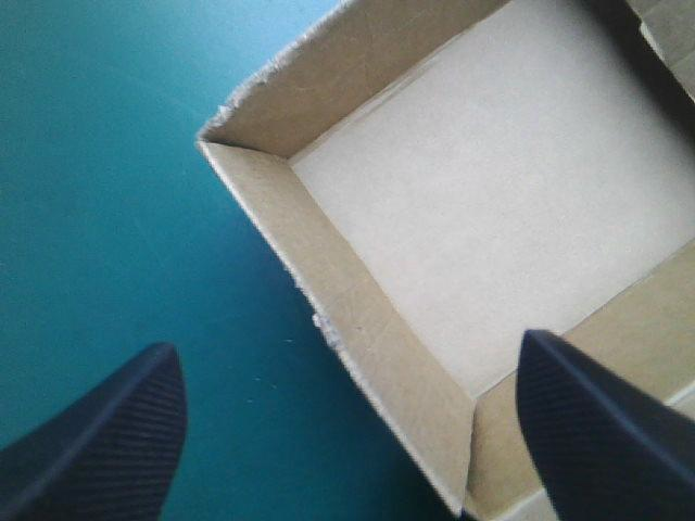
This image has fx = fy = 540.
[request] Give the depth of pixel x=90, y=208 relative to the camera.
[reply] 33.3 cm
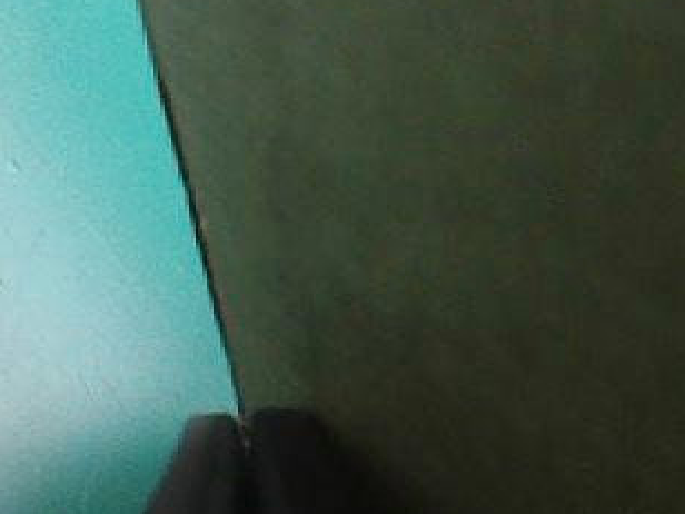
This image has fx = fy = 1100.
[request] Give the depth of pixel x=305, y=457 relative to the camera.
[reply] 10.4 cm
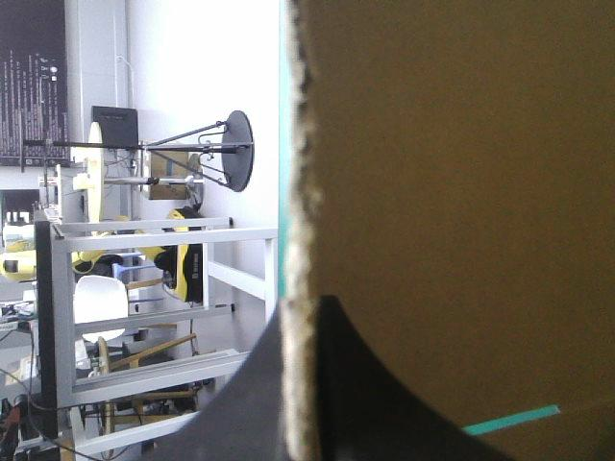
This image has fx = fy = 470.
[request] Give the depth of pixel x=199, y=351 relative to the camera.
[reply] 334.1 cm
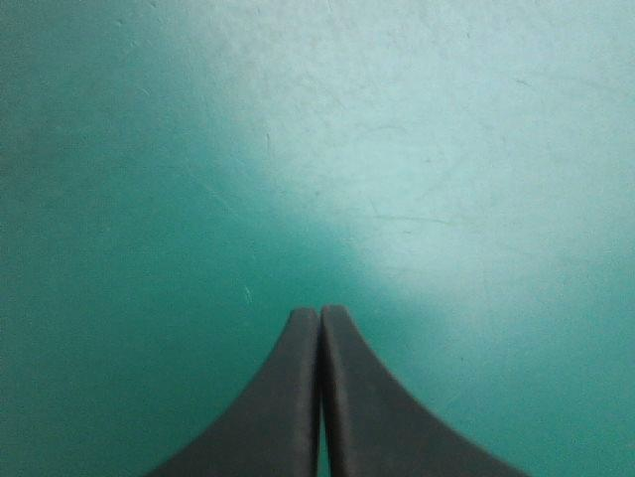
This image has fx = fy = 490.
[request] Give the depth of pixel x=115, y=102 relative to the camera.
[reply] 22.3 cm
